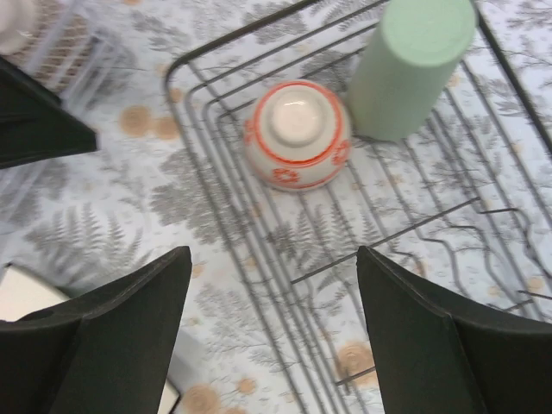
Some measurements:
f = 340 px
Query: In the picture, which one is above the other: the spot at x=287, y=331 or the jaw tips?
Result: the jaw tips
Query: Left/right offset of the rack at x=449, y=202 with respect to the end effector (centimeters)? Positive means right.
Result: 18.5
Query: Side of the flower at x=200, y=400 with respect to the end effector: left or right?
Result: left
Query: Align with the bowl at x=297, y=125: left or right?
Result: right
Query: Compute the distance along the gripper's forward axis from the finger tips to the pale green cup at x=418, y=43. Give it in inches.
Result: 5.6
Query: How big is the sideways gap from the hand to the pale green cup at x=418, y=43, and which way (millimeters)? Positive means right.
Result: 93
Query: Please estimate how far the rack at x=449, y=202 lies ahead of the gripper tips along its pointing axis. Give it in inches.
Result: 6.2
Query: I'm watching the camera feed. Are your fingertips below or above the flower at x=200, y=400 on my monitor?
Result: above
